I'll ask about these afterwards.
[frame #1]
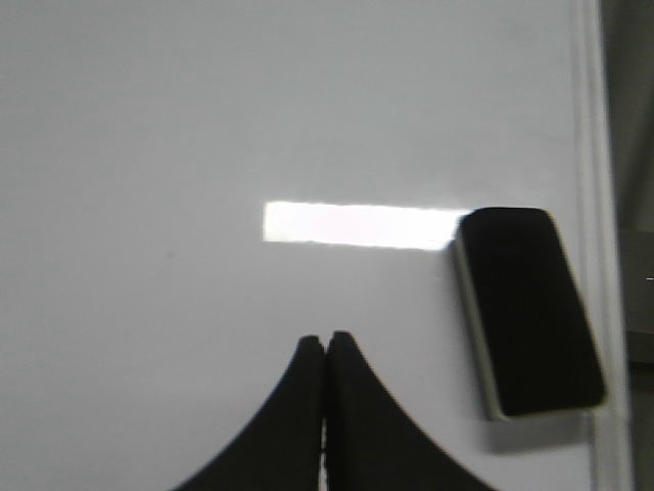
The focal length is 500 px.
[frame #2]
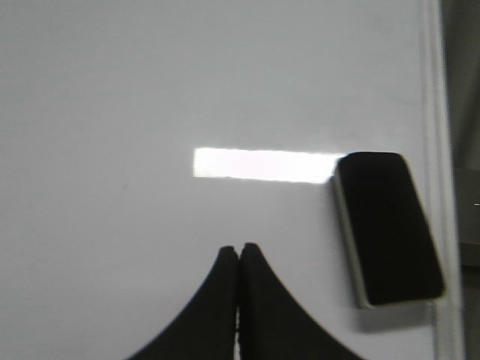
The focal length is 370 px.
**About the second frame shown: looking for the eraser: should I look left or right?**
right

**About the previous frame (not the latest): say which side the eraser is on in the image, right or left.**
right

